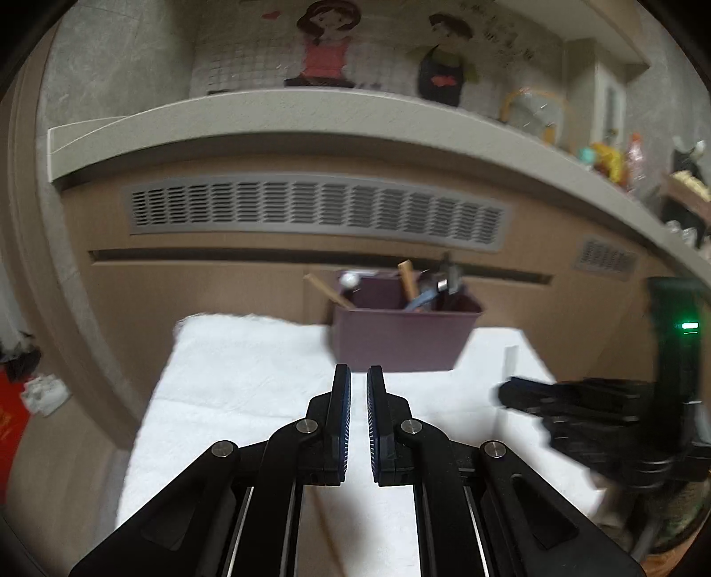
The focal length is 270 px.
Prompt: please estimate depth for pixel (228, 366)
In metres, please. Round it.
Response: 0.32

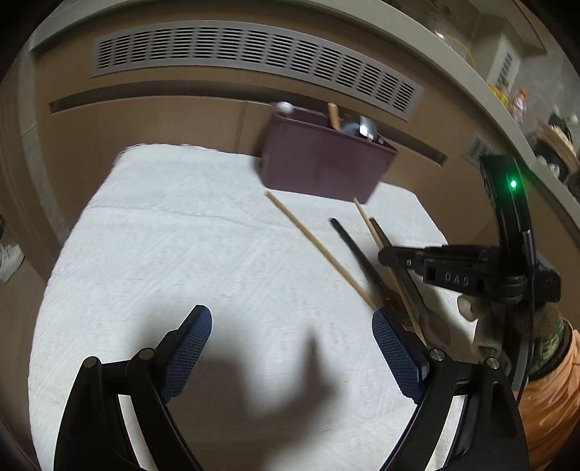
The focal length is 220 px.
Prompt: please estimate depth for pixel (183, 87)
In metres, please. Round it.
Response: 0.26

